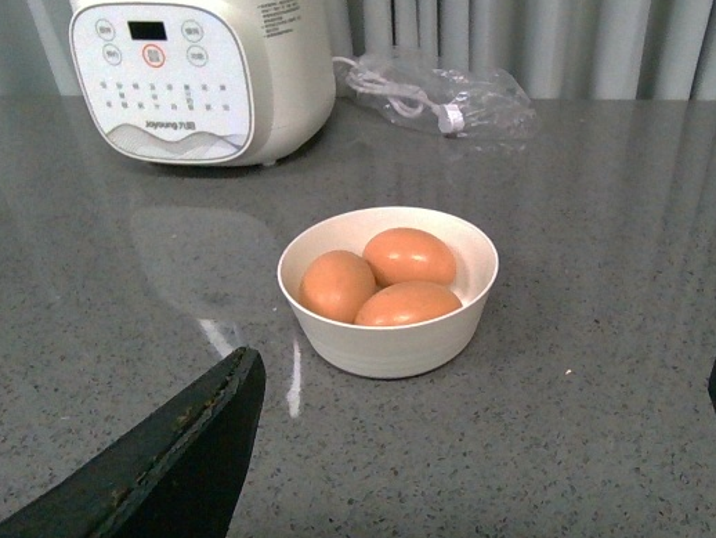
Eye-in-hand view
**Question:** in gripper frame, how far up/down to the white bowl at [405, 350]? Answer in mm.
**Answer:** down 109 mm

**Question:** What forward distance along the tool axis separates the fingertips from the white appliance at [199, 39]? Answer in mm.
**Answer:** approximately 375 mm

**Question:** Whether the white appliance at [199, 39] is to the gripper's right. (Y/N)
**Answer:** N

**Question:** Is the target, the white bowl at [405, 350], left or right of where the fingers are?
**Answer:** left

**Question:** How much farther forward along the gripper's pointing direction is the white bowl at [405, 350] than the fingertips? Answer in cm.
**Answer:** approximately 12.7 cm

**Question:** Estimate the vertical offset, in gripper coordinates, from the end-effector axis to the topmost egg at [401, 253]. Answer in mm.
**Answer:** down 97 mm

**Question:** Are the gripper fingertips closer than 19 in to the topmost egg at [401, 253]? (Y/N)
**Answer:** Y

